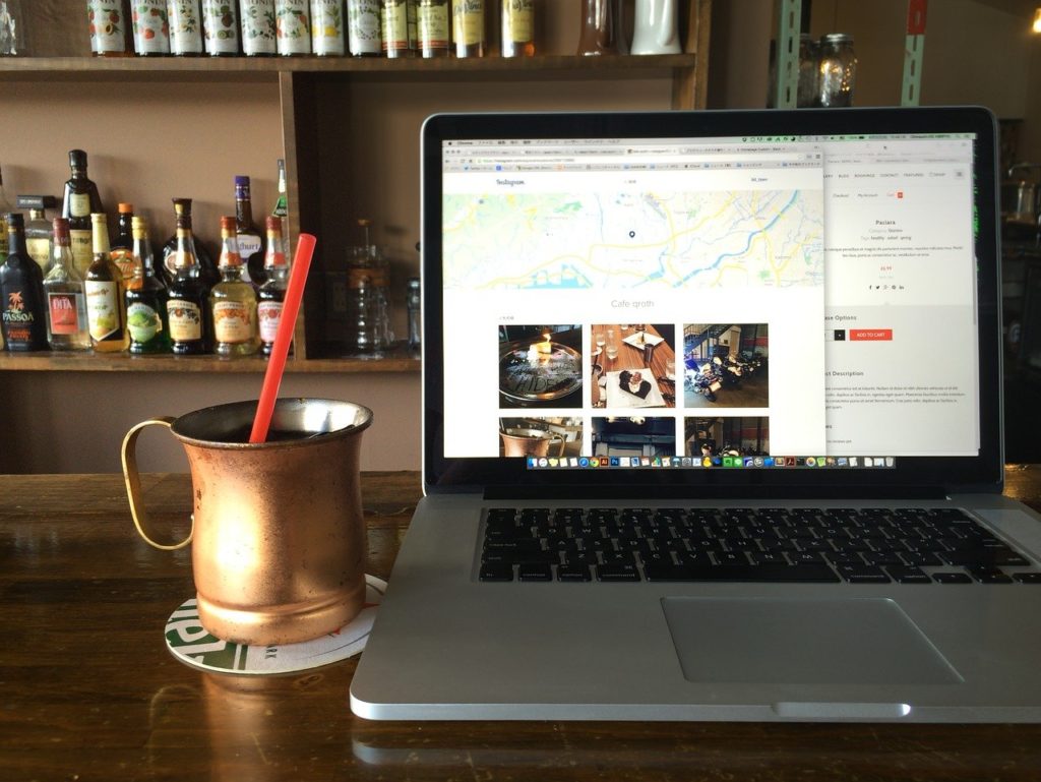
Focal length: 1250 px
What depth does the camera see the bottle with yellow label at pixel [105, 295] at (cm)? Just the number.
236.9
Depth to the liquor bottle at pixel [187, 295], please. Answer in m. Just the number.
2.369
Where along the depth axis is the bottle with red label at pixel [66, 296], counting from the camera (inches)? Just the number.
94.5
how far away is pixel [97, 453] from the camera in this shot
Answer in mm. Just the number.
2716
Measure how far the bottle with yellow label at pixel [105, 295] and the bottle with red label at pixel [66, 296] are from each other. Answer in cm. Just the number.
9.2
